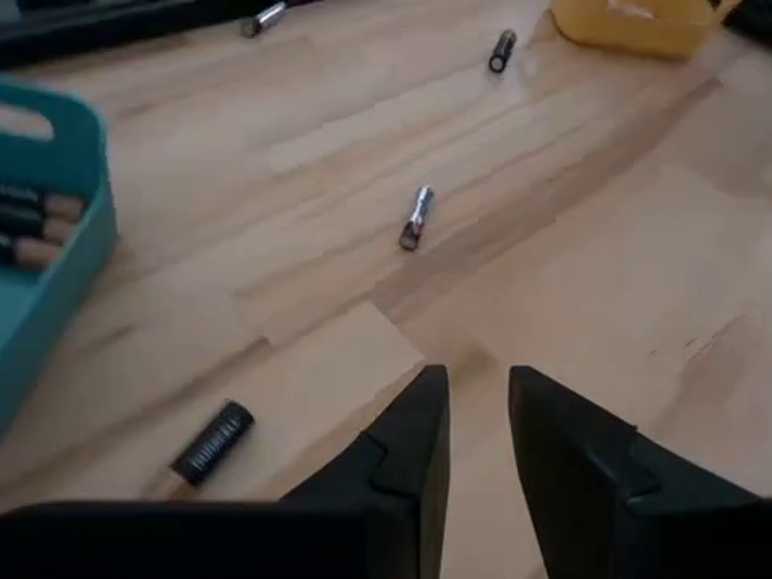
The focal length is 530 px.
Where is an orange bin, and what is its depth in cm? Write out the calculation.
Pixel: (656, 26)
Endpoints: (560, 29), (711, 29)
Size in the image = 711 - 560 = 151 px
Actual size: about 12.8 cm
Distance from the camera = focal length * actual size / size in the image = 530 * 12.8 / 151 = 44.9 cm
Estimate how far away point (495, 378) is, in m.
0.244
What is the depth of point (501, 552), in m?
0.199
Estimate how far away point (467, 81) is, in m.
0.392
